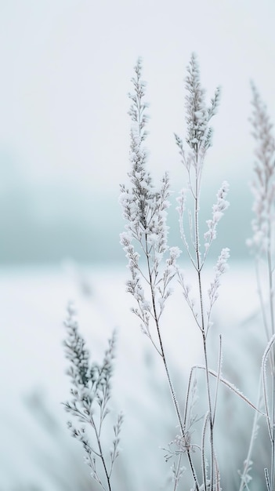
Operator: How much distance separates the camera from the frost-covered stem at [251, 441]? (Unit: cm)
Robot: 58.8 centimeters.
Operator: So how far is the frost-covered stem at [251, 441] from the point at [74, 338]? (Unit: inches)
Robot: 7.8 inches.
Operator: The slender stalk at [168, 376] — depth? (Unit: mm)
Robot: 509 millimeters.
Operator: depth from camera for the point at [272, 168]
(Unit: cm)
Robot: 47.6 centimeters.
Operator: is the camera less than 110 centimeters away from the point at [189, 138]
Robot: Yes.
